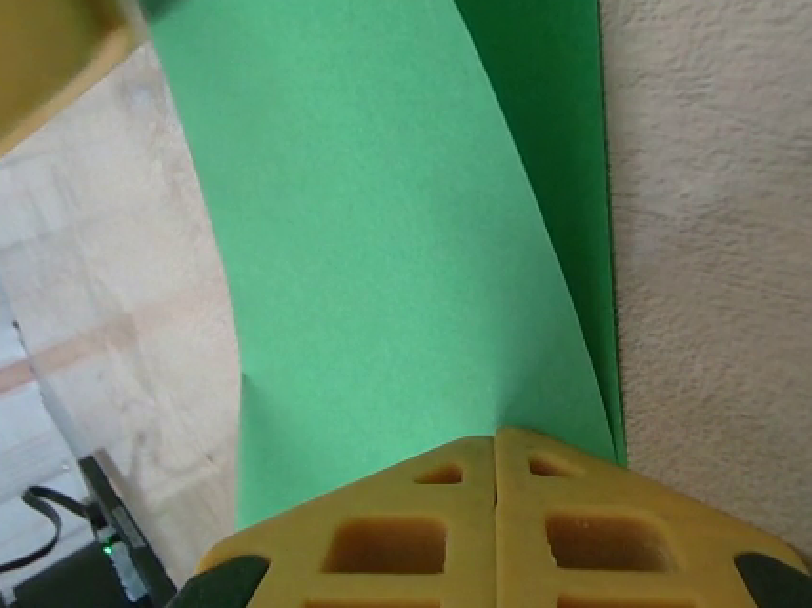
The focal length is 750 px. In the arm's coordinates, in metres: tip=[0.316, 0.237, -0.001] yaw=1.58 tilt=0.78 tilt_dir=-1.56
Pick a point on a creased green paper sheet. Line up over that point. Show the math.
Creased green paper sheet: pixel (405, 315)
Where the gripper would land: (507, 465)
Error right in the picture ≈ -0.018 m
Error up in the picture ≈ 0.014 m
Picture right, in the arm's axes = (cos(yaw), sin(yaw)) = (cos(1.58), sin(1.58)) = (-0.009, 1.000)
Picture up, in the arm's axes = (-sin(yaw), cos(yaw)) = (-1.000, -0.009)
Move = error right · picture right + error up · picture up = -0.018 · (-0.009, 1.000) + 0.014 · (-1.000, -0.009) = (-0.014, -0.018) m
Goal = tip + move = (0.316, 0.237) + (-0.014, -0.018) = (0.302, 0.219) m
Distance to move = √((-0.014)² + (-0.018)²) = 0.023 m
Lined up before moving (within 0.02 m)? 0.023 ≥ 0.02, so no
